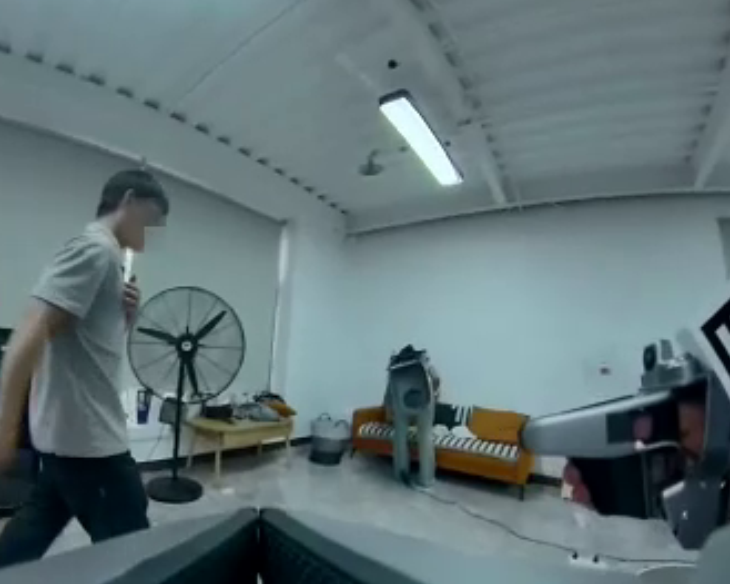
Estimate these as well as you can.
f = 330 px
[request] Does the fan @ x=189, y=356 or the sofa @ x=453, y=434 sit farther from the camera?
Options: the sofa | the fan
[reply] the sofa
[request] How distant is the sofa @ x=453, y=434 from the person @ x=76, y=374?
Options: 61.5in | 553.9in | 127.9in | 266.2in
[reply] 127.9in
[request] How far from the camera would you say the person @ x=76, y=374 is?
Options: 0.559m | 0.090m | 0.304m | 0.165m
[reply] 0.559m
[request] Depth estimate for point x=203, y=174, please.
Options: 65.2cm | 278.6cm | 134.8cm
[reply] 278.6cm
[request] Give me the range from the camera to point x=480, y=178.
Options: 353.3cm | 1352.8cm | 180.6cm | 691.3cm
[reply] 353.3cm
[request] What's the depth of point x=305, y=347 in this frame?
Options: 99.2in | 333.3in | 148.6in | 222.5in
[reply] 148.6in
